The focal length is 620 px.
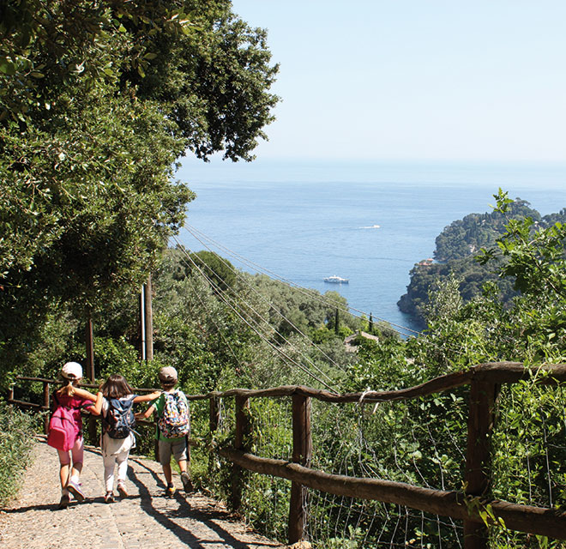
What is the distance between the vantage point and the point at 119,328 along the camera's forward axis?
26.2 metres

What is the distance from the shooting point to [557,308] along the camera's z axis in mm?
5426

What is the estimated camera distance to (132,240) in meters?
8.86

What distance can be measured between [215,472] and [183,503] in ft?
1.74

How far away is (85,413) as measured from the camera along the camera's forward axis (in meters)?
12.7

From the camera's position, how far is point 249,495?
5.26 m

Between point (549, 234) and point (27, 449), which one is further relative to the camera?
point (27, 449)

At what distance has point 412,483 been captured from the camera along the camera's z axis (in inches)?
169

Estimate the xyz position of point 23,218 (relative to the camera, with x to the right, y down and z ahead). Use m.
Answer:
(-2.56, -0.55, 6.11)

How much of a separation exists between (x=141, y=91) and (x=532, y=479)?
47.2ft

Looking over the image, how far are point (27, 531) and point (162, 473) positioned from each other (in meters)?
3.11

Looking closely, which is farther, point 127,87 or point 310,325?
point 310,325

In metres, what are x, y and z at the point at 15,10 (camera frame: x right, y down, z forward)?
(-1.24, -1.23, 2.88)

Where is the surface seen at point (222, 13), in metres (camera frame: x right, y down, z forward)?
(-1.69, -7.30, 17.28)

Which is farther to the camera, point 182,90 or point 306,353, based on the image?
point 306,353

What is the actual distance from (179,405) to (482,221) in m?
74.9

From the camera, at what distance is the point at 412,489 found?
324 centimetres

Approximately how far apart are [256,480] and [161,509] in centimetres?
113

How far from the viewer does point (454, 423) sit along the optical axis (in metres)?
4.46

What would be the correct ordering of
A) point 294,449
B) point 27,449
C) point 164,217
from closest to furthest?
point 294,449 < point 27,449 < point 164,217

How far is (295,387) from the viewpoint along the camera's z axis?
177 inches

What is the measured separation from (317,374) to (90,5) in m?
31.1

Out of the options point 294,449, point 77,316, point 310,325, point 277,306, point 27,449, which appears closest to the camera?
point 294,449
